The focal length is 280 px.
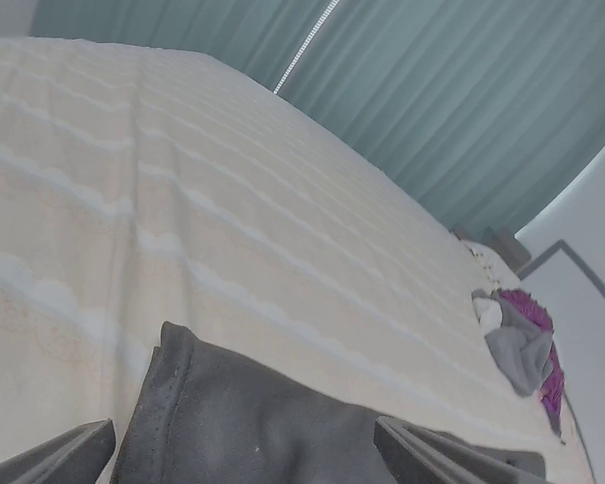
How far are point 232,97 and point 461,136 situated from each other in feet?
4.361

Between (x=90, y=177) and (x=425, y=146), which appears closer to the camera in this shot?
(x=90, y=177)

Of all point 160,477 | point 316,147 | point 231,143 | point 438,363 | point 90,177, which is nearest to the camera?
point 160,477

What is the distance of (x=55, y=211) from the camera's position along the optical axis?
0.130m

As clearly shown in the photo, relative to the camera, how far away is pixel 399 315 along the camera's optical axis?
0.324m

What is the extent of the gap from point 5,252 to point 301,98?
1.517 metres

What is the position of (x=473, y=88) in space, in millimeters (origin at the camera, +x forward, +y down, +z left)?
(1325, -799, -899)

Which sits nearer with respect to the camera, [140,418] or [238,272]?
[140,418]

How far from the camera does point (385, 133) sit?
4.885 ft

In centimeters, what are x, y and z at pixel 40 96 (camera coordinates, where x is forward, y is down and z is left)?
(19.8, -16.2, 25.0)

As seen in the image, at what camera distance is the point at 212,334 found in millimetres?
146

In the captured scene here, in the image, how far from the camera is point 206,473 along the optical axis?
0.077 metres

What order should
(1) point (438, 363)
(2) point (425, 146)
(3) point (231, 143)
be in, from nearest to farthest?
1. (1) point (438, 363)
2. (3) point (231, 143)
3. (2) point (425, 146)

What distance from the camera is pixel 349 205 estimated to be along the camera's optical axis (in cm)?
50.8

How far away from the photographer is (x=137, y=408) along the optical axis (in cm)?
8.2

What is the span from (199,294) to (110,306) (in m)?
0.055

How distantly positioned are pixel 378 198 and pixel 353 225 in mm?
333

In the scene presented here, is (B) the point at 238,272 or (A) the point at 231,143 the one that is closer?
(B) the point at 238,272

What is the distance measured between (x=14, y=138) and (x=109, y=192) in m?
0.098

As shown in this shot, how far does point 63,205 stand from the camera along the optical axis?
137 millimetres

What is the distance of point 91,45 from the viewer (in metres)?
0.417

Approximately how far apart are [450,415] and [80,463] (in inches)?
12.50

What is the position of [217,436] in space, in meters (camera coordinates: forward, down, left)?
(0.090, 0.075, 0.031)
